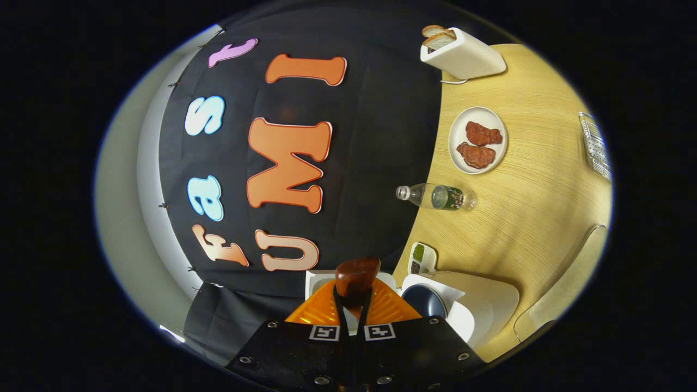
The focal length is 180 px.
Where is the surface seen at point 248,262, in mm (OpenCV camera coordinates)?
(-537, 372, 755)

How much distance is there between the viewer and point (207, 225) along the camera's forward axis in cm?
64.5

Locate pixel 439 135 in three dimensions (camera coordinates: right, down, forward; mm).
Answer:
(328, -266, 534)

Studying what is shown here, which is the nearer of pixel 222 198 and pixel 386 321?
pixel 386 321

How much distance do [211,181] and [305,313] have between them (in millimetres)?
762

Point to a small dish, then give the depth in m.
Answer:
(420,258), 0.598 m

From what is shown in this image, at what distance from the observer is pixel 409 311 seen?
7.5 centimetres

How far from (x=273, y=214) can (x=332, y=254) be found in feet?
1.13

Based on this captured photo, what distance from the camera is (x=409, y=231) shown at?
30.11 inches

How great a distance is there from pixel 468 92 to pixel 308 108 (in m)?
0.53

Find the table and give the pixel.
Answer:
(533,218)

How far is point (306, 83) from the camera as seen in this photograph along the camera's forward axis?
1.509 feet

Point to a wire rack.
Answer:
(596, 147)

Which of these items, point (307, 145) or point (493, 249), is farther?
point (307, 145)

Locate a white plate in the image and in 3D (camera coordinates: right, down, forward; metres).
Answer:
(456,130), at (0.320, -0.235, 0.412)

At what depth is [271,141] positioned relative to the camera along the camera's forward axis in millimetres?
533

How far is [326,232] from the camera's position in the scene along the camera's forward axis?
716 mm

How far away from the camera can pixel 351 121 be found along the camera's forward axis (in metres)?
0.54

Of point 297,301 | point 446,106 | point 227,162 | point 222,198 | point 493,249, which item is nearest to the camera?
point 493,249

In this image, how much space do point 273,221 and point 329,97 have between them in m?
0.58

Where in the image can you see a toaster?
[463,54]

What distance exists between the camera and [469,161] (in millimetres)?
381

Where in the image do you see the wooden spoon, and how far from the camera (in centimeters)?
[356,276], 9.2 centimeters
